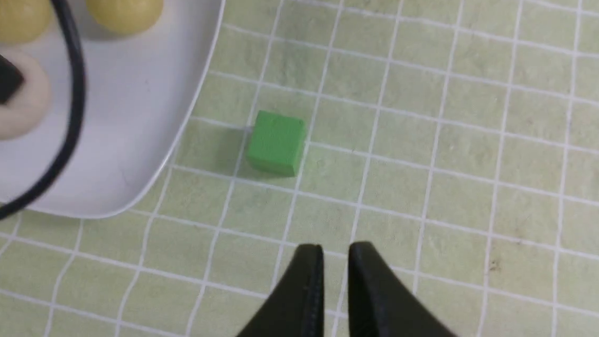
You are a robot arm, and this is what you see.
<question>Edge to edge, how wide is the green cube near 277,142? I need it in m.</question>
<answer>0.039 m</answer>
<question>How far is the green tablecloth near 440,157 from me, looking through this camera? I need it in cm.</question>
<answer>36.2 cm</answer>
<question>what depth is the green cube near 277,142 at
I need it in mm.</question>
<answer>330 mm</answer>
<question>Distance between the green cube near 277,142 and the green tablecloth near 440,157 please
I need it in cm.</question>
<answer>12.6 cm</answer>
